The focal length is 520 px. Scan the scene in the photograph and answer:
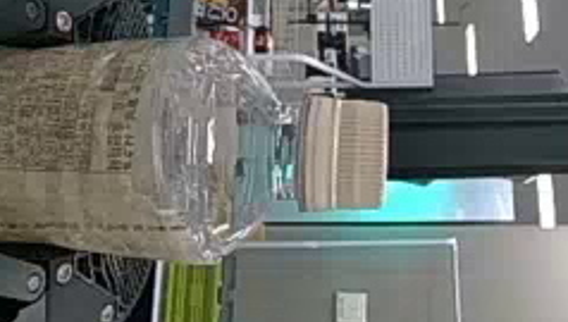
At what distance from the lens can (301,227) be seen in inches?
90.41

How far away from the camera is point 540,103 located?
144.4cm

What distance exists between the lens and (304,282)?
222.8 cm

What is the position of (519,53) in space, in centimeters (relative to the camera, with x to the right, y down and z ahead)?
(219.7, -100.4, 460.5)

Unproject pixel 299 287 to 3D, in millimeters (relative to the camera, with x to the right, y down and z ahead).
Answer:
(71, 536, 2227)

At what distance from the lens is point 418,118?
1.502m

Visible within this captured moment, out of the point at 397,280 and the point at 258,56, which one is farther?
the point at 397,280

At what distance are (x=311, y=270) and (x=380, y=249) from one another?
1.015 feet

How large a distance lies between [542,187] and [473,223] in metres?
2.021

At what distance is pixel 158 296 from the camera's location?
195.8 cm

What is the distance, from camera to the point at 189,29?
1.906 ft

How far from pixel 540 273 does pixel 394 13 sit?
1.255 metres

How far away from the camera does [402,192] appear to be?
2.269 metres

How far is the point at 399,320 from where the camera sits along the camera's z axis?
2.128 meters

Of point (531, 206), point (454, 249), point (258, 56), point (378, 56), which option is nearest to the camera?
point (258, 56)

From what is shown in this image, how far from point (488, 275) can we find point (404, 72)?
102.0 centimetres

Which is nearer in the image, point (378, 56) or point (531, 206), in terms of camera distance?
point (378, 56)

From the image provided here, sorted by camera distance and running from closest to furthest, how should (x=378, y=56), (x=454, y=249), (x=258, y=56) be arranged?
(x=258, y=56) → (x=378, y=56) → (x=454, y=249)

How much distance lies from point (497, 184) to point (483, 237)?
10.34 inches

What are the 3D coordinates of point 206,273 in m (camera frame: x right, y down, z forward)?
(-0.281, 0.415, 1.978)

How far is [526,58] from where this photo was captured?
4401 millimetres

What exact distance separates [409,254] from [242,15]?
1.199 meters
